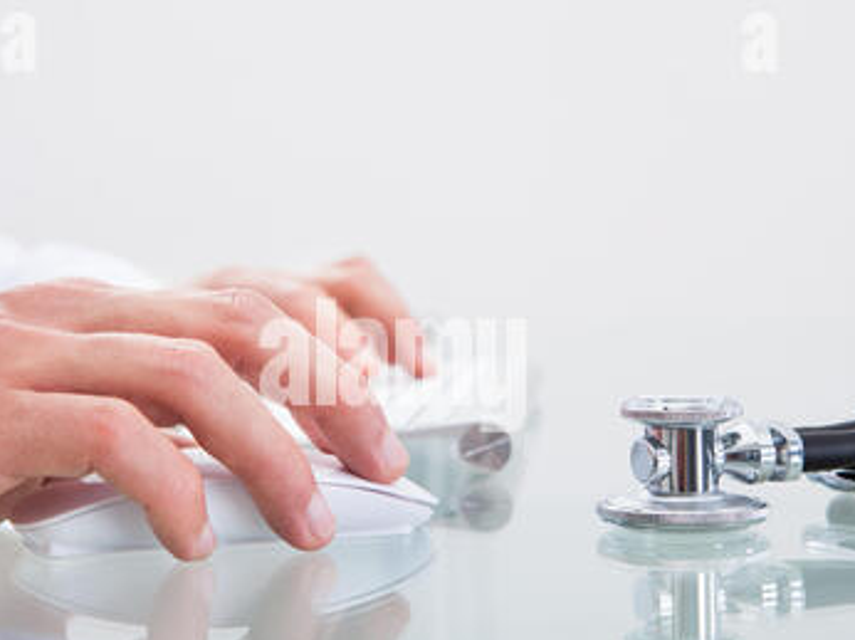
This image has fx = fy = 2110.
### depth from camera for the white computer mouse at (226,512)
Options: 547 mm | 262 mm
547 mm

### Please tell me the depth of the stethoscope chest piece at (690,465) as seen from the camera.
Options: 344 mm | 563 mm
563 mm

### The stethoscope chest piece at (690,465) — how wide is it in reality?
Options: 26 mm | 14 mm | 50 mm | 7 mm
50 mm

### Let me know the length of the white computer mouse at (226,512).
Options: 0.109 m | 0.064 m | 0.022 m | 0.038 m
0.109 m

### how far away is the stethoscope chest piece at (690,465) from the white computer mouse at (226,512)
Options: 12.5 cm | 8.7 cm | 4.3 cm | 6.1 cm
12.5 cm

